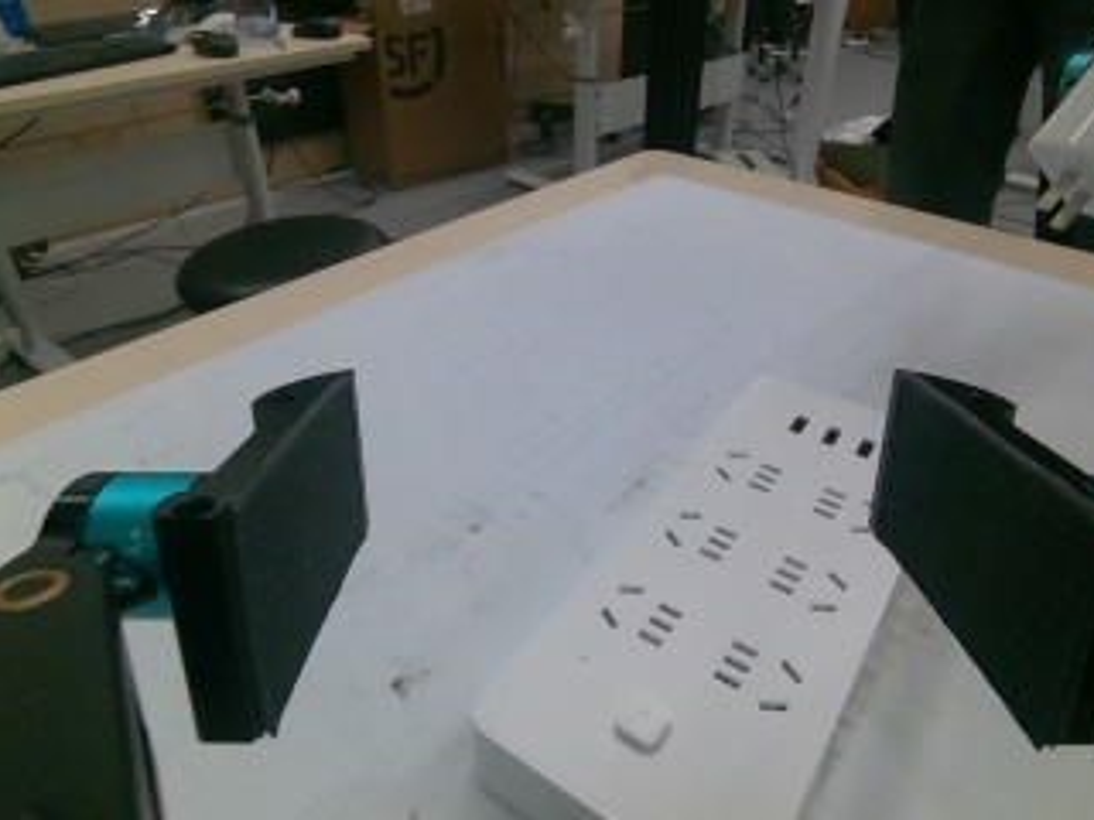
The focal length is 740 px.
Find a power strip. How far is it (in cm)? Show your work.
Location: (719, 616)
Edges: (619, 545), (828, 726)
Size in pixels = √((828 − 619)² + (726 − 545)²) = 276 px
Actual size ≈ 8.5 cm
Distance from the camera = focal length × actual size ÷ size in pixels = 740 × 8.5 ÷ 276 = 22.8 cm
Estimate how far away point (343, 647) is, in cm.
25.9
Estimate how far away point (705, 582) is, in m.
0.243
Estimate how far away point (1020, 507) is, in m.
0.078
